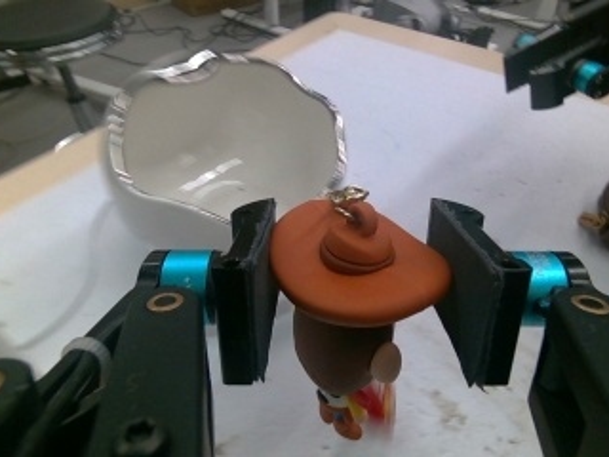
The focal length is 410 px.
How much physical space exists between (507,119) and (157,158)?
0.366 meters

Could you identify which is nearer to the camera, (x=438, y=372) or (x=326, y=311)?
(x=326, y=311)

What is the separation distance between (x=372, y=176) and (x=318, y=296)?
0.918ft

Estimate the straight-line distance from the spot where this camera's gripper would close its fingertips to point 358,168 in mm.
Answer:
263

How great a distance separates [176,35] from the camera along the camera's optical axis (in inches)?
85.46

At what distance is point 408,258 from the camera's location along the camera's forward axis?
99mm

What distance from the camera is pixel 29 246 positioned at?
0.943ft

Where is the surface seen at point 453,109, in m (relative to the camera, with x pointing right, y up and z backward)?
(0.165, 0.131, -0.450)

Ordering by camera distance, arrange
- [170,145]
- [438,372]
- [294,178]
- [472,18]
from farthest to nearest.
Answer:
[472,18] > [294,178] > [170,145] > [438,372]

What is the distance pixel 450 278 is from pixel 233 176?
22.3 centimetres

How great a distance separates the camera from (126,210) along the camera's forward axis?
20.9cm

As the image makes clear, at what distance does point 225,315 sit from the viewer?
0.082m

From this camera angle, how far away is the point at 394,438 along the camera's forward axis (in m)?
0.201

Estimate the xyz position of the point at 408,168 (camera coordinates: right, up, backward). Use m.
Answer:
(0.093, 0.054, -0.367)

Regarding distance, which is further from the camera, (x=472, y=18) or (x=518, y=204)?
(x=472, y=18)

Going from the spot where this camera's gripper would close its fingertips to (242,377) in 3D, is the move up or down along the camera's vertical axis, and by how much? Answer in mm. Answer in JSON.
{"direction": "down", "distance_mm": 24}

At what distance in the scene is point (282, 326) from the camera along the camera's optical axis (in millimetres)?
246

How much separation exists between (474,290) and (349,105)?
39.7 cm

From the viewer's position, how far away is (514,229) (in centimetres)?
31.1

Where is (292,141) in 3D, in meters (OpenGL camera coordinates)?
(-0.008, 0.059, -0.282)

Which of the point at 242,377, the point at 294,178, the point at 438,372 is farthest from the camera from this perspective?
the point at 294,178

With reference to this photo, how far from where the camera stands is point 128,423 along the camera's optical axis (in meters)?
0.048

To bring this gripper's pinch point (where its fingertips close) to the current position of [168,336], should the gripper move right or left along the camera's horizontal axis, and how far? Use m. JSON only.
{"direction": "left", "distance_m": 0.035}

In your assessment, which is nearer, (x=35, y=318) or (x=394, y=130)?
(x=35, y=318)

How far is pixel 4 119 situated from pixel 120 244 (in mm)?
1714

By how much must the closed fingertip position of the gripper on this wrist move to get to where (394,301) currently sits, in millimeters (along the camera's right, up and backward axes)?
(6, -9, 25)
